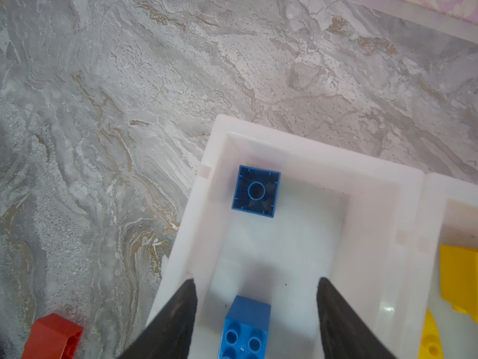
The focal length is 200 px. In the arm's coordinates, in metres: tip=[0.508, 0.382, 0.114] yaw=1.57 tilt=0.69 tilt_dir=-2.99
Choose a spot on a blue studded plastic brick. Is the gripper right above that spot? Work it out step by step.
Blue studded plastic brick: pixel (246, 326)
Spot straight below the gripper: (265, 256)
Gap right in the image ≈ -0.011 m
Gap up in the image ≈ -0.037 m
Image right, in the arm's axes = (cos(yaw), sin(yaw)) = (cos(1.57), sin(1.57)) = (0.001, 1.000)
Image up, in the arm's axes = (-sin(yaw), cos(yaw)) = (-1.000, 0.001)
Move = gap right × image right + gap up × image up = -0.011 × (0.001, 1.000) + (-0.037) × (-1.000, 0.001) = (0.037, -0.011) m
New position = tip + move = (0.508, 0.382) + (0.037, -0.011) = (0.545, 0.371) m
Distance to move = √(0.037² + (-0.011)²) = 0.039 m
Lined up (within 0.02 m)? 0.039 ≥ 0.02, so no
